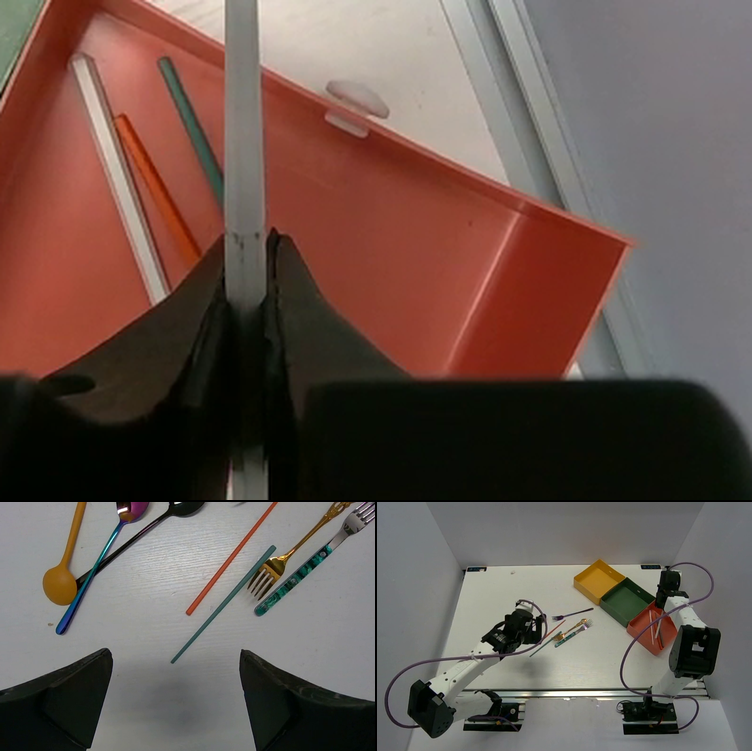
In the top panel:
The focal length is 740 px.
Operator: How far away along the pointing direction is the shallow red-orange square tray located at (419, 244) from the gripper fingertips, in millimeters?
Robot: 72 millimeters
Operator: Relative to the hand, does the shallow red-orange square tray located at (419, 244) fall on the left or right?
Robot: Right
